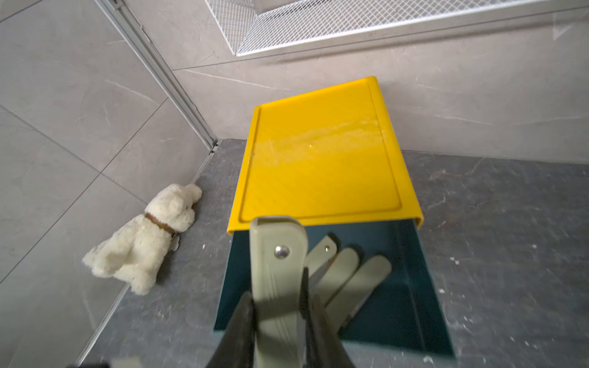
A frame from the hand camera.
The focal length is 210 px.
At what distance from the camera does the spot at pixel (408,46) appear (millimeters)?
Depth: 324 millimeters.
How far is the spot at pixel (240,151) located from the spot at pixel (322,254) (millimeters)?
About 466 millimeters apart.
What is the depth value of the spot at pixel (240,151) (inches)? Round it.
I'd estimate 25 inches.
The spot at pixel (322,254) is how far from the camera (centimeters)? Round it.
Looks like 24 centimeters.
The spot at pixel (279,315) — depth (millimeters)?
It's roughly 84 millimeters from the lens.
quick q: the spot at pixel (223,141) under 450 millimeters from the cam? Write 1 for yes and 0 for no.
0
